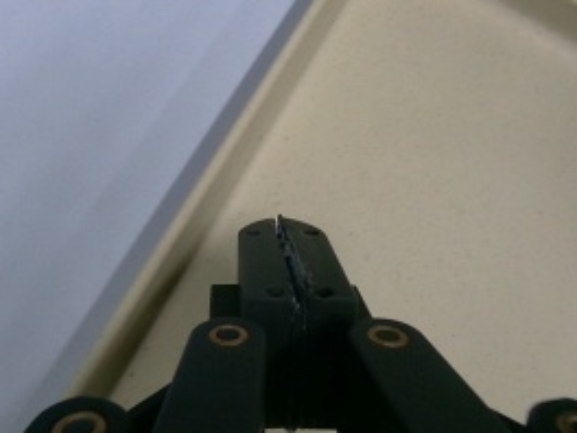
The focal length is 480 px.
**Need the farther of the spot at (167, 75) and the spot at (60, 364) from the camera.
1: the spot at (60, 364) 2: the spot at (167, 75)**
2

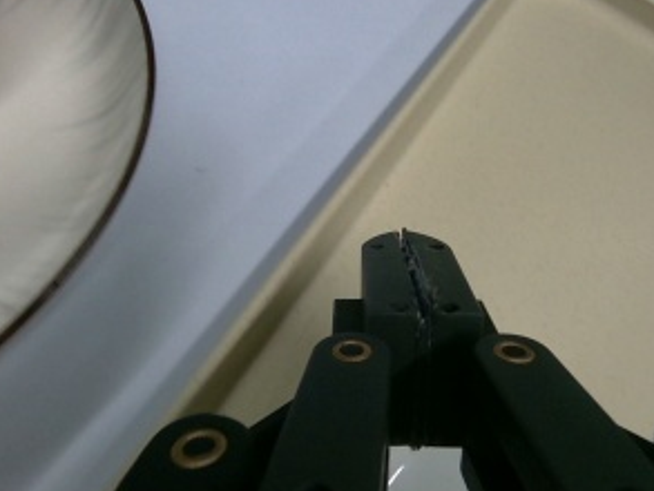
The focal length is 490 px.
**Need the farther of the spot at (94, 7) and the spot at (592, 18) from the camera.
1: the spot at (94, 7) 2: the spot at (592, 18)**
2

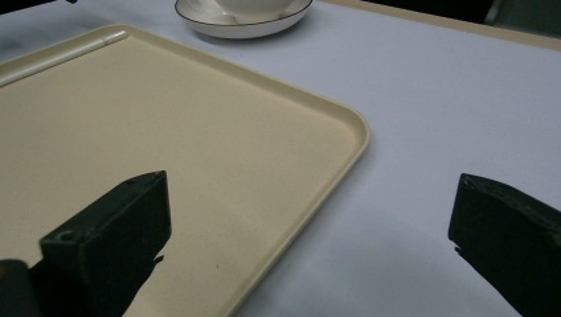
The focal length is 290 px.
**Need the farther of the spot at (356, 202) and the spot at (302, 82) from the camera.
1: the spot at (302, 82) 2: the spot at (356, 202)**
1

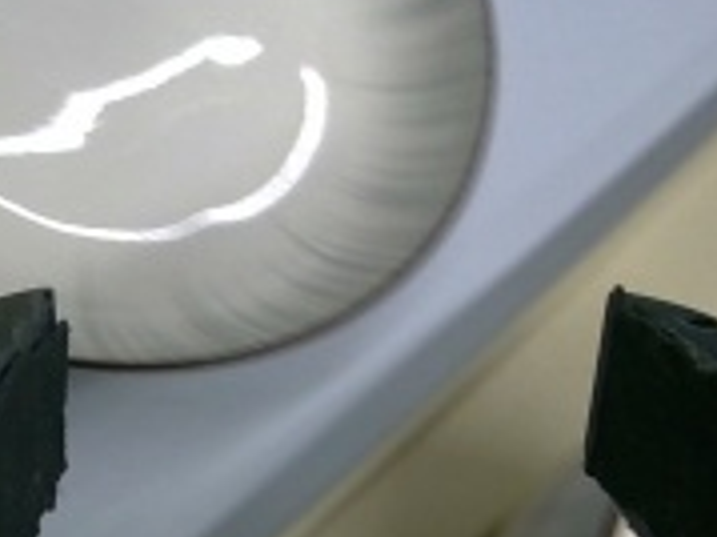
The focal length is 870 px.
**Need the farther of the spot at (178, 354) and the spot at (446, 398) from the camera.
1: the spot at (446, 398) 2: the spot at (178, 354)**
1

